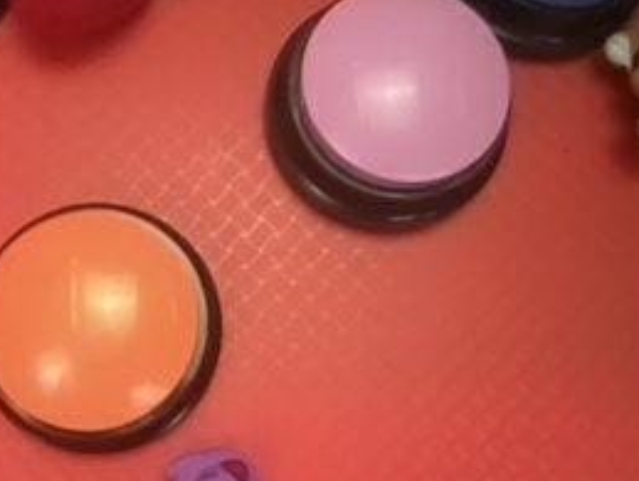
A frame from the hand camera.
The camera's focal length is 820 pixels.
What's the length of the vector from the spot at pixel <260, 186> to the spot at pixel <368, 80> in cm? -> 5.5
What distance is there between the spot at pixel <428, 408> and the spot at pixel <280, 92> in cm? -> 12.4
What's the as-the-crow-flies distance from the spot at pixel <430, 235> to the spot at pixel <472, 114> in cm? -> 4.8
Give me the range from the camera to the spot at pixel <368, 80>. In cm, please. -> 28.1
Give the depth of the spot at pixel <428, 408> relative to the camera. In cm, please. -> 29.7
